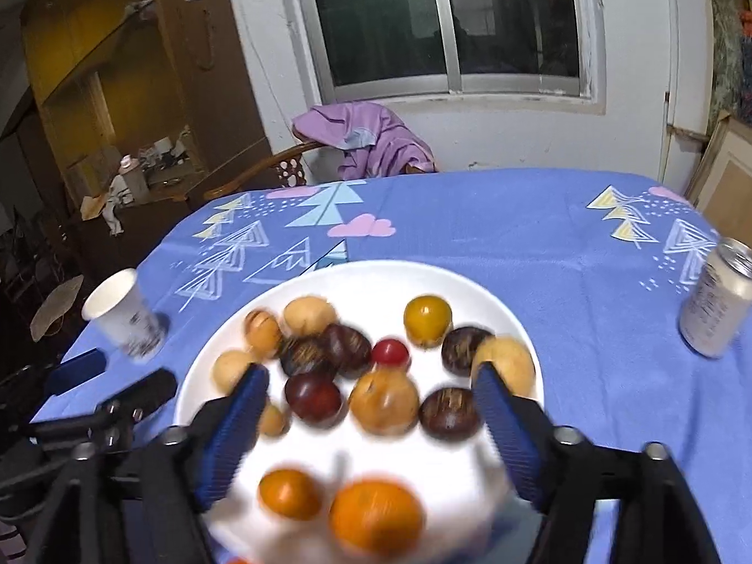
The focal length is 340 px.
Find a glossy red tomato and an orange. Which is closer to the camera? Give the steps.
Glossy red tomato: pixel (390, 351), depth ≈ 23.3 cm
Orange: pixel (375, 516), depth ≈ 13.0 cm
Compare the depths: 13.0 < 23.3
Answer: orange
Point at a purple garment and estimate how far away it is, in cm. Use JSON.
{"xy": [375, 139], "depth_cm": 95.1}
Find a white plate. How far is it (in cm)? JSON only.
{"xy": [461, 484], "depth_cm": 17.0}
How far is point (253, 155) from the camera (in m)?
1.258
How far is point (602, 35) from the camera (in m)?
0.762
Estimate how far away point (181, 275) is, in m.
0.424
